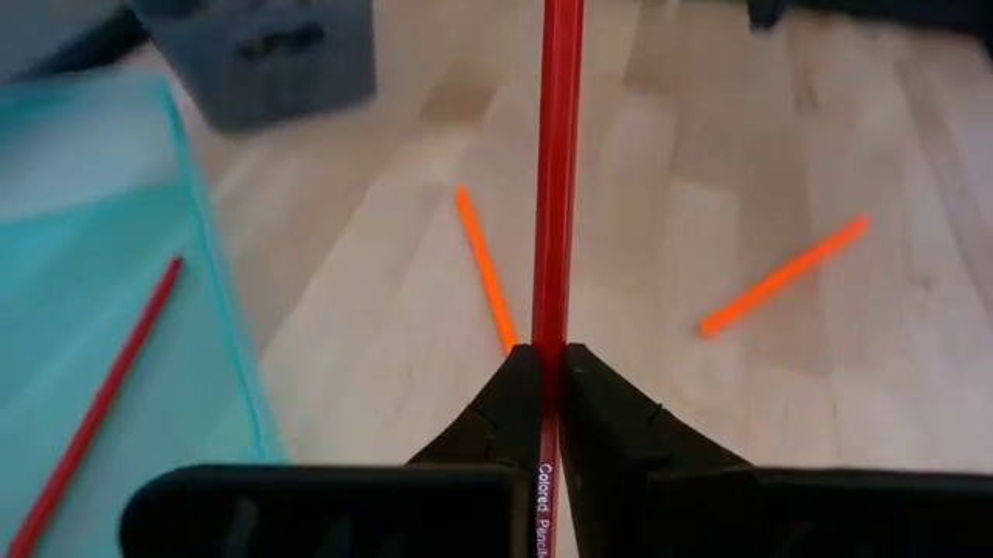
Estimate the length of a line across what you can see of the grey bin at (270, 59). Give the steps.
Physical size ≈ 12.6 cm
Opposite edges: (171, 65), (374, 65)
Size in the image = 374 − 171 = 203 px
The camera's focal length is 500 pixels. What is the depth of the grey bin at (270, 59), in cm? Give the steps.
Distance = focal length × physical size / size in the image = 500 × 12.6 / 203 = 31.0 cm
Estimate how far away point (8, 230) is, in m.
0.291
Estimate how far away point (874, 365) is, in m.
0.267
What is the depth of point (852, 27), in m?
0.497
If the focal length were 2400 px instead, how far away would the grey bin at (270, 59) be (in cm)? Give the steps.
Distance = focal length × physical size / size in the image = 2400 × 12.6 / 203 = 149.0 cm
